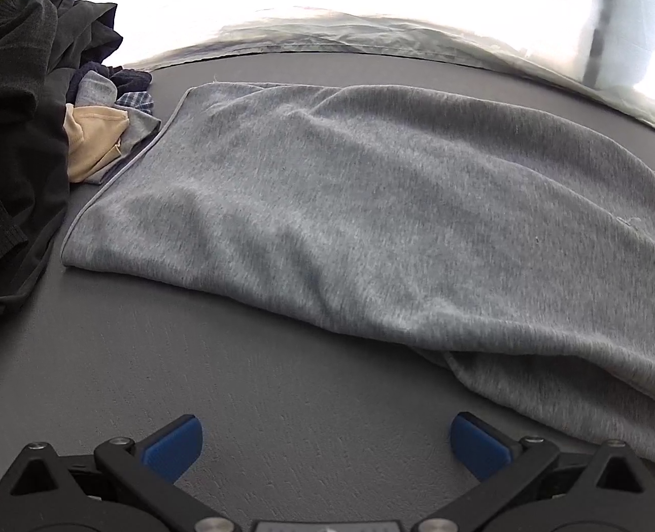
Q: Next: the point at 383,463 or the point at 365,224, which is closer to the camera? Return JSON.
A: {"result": "point at 383,463"}
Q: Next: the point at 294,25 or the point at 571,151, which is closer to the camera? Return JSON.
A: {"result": "point at 571,151"}
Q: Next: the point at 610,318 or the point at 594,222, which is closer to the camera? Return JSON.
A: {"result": "point at 610,318"}
